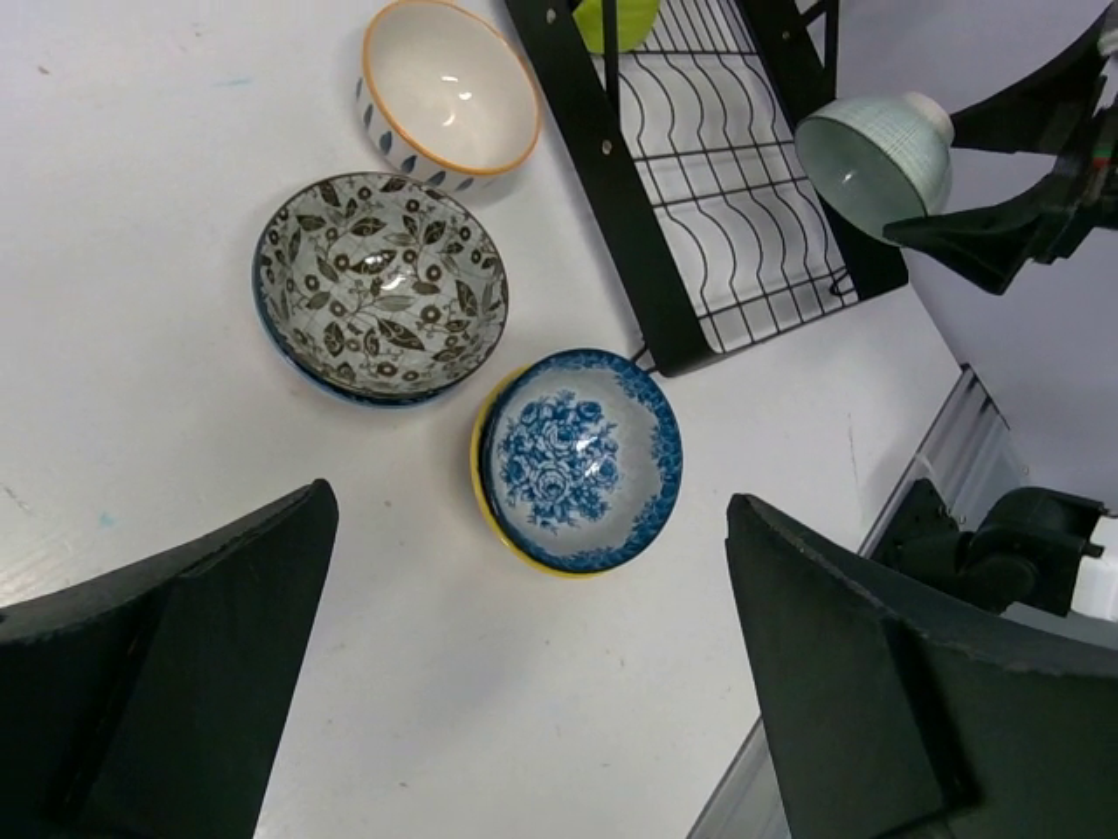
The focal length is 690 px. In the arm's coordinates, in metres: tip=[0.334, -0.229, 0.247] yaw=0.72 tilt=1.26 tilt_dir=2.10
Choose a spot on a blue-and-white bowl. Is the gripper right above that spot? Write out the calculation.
Blue-and-white bowl: pixel (580, 458)
Going straight down, the gripper lands at: (300, 585)
Error right in the image ~ 0.147 m
Error up in the image ~ 0.083 m
Image right, in the arm's axes = (cos(yaw), sin(yaw)) = (cos(0.72), sin(0.72)) = (0.752, 0.659)
Image up, in the arm's axes = (-sin(yaw), cos(yaw)) = (-0.659, 0.752)
Move = error right * image right + error up * image up = 0.147 * (0.752, 0.659) + 0.083 * (-0.659, 0.752) = (0.056, 0.159) m
Target = tip + move = (0.334, -0.229) + (0.056, 0.159) = (0.390, -0.070) m
Distance to move = sqrt(0.056**2 + 0.159**2) = 0.169 m
Lined up (within 0.02 m)? 0.169 >= 0.02, so no
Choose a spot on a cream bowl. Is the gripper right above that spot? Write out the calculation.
Cream bowl: pixel (448, 100)
Going straight down, the gripper lands at: (300, 585)
Error right in the image ~ 0.048 m
Error up in the image ~ 0.316 m
Image right, in the arm's axes = (cos(yaw), sin(yaw)) = (cos(0.72), sin(0.72)) = (0.752, 0.659)
Image up, in the arm's axes = (-sin(yaw), cos(yaw)) = (-0.659, 0.752)
Move = error right * image right + error up * image up = 0.048 * (0.752, 0.659) + 0.316 * (-0.659, 0.752) = (-0.172, 0.269) m
Target = tip + move = (0.334, -0.229) + (-0.172, 0.269) = (0.162, 0.040) m
Distance to move = sqrt((-0.172)**2 + 0.269**2) = 0.319 m
Lined up (within 0.02 m)? 0.319 >= 0.02, so no
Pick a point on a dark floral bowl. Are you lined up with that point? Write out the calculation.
Dark floral bowl: pixel (378, 278)
Going straight down, the gripper lands at: (300, 585)
Error right in the image ~ 0.012 m
Error up in the image ~ 0.161 m
Image right, in the arm's axes = (cos(yaw), sin(yaw)) = (cos(0.72), sin(0.72)) = (0.752, 0.659)
Image up, in the arm's axes = (-sin(yaw), cos(yaw)) = (-0.659, 0.752)
Move = error right * image right + error up * image up = 0.012 * (0.752, 0.659) + 0.161 * (-0.659, 0.752) = (-0.097, 0.129) m
Target = tip + move = (0.334, -0.229) + (-0.097, 0.129) = (0.237, -0.100) m
Distance to move = sqrt((-0.097)**2 + 0.129**2) = 0.161 m
Lined up (within 0.02 m)? 0.161 >= 0.02, so no
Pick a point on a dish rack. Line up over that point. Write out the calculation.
Dish rack: pixel (731, 257)
Going straight down, the gripper lands at: (300, 585)
Error right in the image ~ 0.288 m
Error up in the image ~ 0.270 m
Image right, in the arm's axes = (cos(yaw), sin(yaw)) = (cos(0.72), sin(0.72)) = (0.752, 0.659)
Image up, in the arm's axes = (-sin(yaw), cos(yaw)) = (-0.659, 0.752)
Move = error right * image right + error up * image up = 0.288 * (0.752, 0.659) + 0.270 * (-0.659, 0.752) = (0.039, 0.393) m
Target = tip + move = (0.334, -0.229) + (0.039, 0.393) = (0.373, 0.164) m
Distance to move = sqrt(0.039**2 + 0.393**2) = 0.395 m
Already lined up (within 0.02 m)? 0.395 >= 0.02, so no
